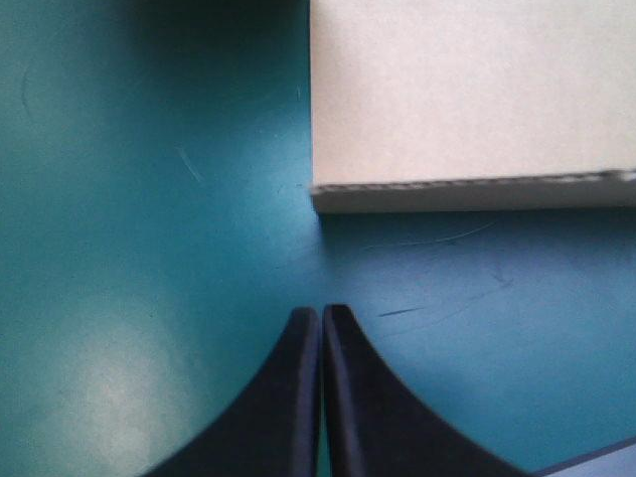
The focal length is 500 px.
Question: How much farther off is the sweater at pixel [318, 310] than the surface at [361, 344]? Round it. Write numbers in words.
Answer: can't see any sweater

Question: what is distance of the box at pixel [470, 97] to the camera
Round it. Write numbers in words.
Answer: eighteen centimetres

